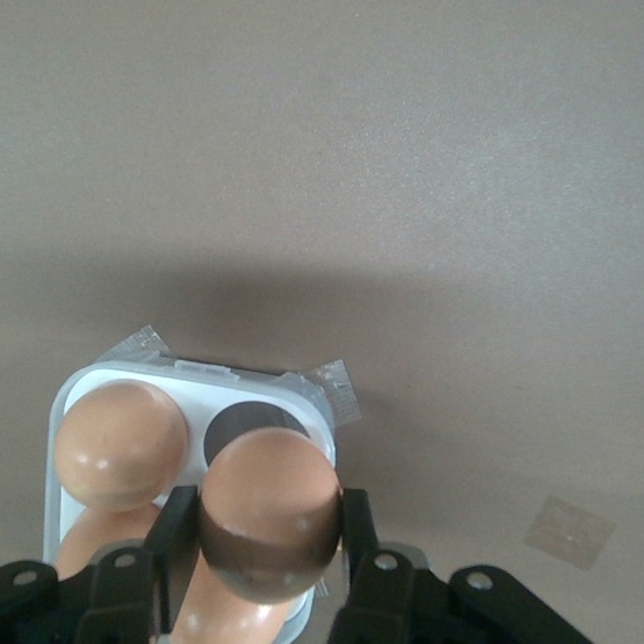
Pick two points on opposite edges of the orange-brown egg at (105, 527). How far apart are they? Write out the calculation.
Real size ≈ 3.6 cm
Edges: (57, 553), (151, 504)
Size in pixels = √((151 - 57)² + (553 - 504)²) = 106 px
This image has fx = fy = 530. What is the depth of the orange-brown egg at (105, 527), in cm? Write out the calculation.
Distance = focal length × real size / size in pixels = 530 × 3.6 / 106 = 18.0 cm
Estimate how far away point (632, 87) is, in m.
0.181
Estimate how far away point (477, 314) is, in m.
0.200
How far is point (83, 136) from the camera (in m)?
0.205
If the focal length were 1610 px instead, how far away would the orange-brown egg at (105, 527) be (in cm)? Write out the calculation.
Distance = focal length × real size / size in pixels = 1610 × 3.6 / 106 = 54.7 cm
